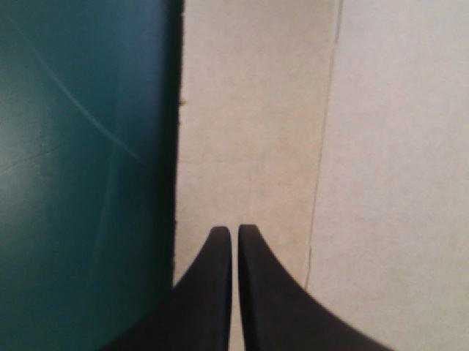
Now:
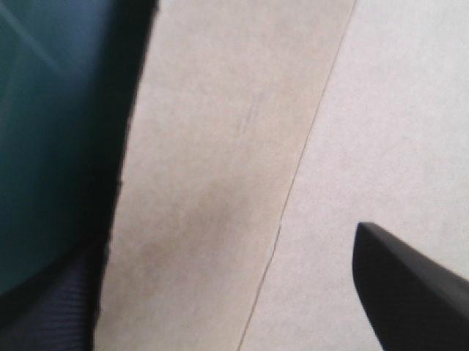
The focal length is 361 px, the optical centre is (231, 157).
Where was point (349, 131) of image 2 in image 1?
[354, 166]
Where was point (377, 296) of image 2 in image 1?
on the gripper
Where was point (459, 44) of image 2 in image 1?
[440, 82]
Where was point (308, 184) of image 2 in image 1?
[327, 212]
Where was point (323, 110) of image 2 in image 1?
[326, 153]
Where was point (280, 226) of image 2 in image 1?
[310, 247]
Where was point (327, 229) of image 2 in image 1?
[354, 247]
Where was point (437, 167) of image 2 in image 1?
[452, 184]
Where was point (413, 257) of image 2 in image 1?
on the gripper
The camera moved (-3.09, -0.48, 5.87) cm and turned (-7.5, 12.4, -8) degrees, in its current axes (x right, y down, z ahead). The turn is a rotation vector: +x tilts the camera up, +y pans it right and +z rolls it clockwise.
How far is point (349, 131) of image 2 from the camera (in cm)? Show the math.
Match in image 1: (354, 166)
Lens distortion: small
With the camera's turn undone = (354, 166) rotated by (7.5, -12.4, 8) degrees = (273, 130)
Parallax in x = 273 - 349 = -76 px
Pixels from centre = 273 - 231 = 42 px
Depth = (focal length × move right - pixels from centre × move ahead) / parallax = (361 × (-3.09) - 42 × 5.87) / (-76) = (-1115.49 - 246.54) / (-76) = -1362.03 / (-76) = 17.9 cm
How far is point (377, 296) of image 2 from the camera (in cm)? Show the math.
Match in image 1: it moves with the camera, so can't triangulate
Depth ≈ 10.3 cm
